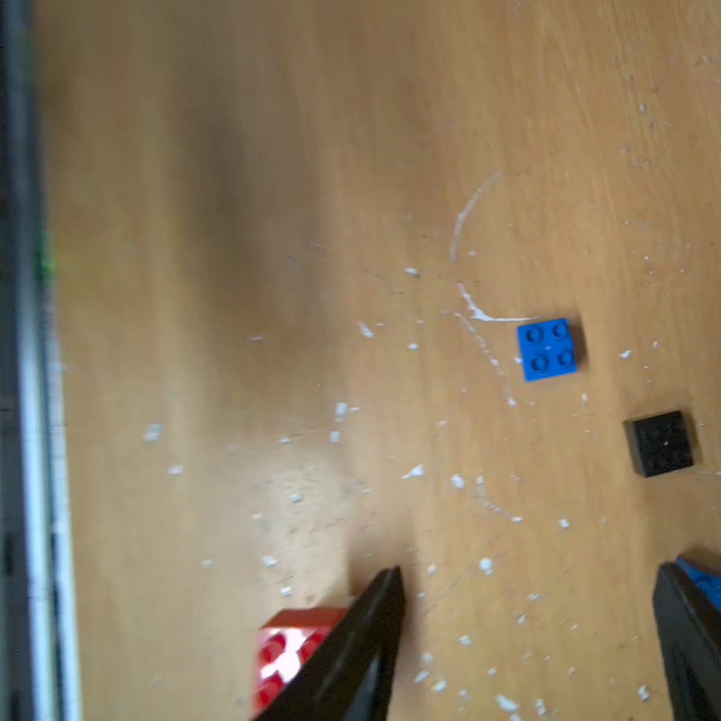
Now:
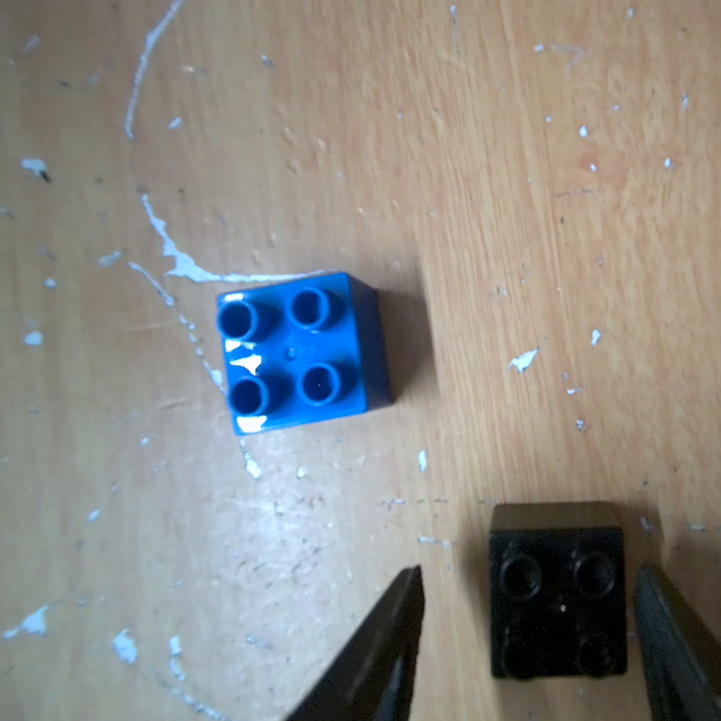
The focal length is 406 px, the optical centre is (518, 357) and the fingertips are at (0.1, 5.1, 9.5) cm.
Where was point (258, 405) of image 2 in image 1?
[540, 367]
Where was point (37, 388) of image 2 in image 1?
[414, 367]
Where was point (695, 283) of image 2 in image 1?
[695, 321]
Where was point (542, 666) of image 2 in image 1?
[660, 468]
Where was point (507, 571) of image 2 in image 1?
[645, 431]
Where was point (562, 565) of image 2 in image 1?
[664, 428]
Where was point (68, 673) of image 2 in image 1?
[433, 493]
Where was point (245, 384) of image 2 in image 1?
[535, 359]
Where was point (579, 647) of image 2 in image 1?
[669, 458]
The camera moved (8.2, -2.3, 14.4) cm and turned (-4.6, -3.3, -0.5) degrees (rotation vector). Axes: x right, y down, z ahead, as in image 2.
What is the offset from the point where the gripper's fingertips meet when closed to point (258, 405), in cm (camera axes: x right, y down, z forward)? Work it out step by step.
Same point in image 1: (540, 367)
Lens distortion: small
Corrected for the turn = (540, 367) rotated by (4.6, 3.3, 0.5) degrees = (564, 335)
Shift in x = 564 - 258 = 306 px
Pixels from centre = 564 - 518 = 46 px
Depth = (focal length × move right - pixels from centre × move ahead) / shift = (406 × 8.2 - 46 × 14.4) / 306 = (3329.2 - 662.4) / 306 = 2666.8 / 306 = 8.7 cm
Right of the camera = (x - centre x) × depth / focal length = (258 - 518) × 8.7 / 406 = -5.6 cm
Down from the camera = (y - centre y) × depth / focal length = (405 - 357) × 8.7 / 406 = 1.0 cm
From the fingertips = (right, down, depth) - fingertips = (-5.6, 1.0, 8.7) - (0.1, 5.1, 9.5) = (-5.7, -4.1, -0.8) cm
Would closing now pinch that exact spot? no
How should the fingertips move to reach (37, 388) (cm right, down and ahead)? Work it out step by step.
Same point in image 1: (414, 367)
Lens distortion: small
Corrected for the turn = (414, 367) rotated by (4.6, 3.3, 0.5) degrees = (439, 334)
Shift in x = 439 - 37 = 402 px
Pixels from centre = 439 - 518 = -79 px
Depth = (focal length × move right - pixels from centre × move ahead) / shift = (406 × 8.2 - (-79) × 14.4) / 402 = (3329.2 - (-1137.6)) / 402 = 4466.8 / 402 = 11.1 cm
Right of the camera = (x - centre x) × depth / focal length = (37 - 518) × 11.1 / 406 = -13.2 cm
Down from the camera = (y - centre y) × depth / focal length = (388 - 357) × 11.1 / 406 = 0.8 cm
From the fingertips = (right, down, depth) - fingertips = (-13.2, 0.8, 11.1) - (0.1, 5.1, 9.5) = (-13.3, -4.3, 1.6) cm
Would closing now pinch that exact spot? no
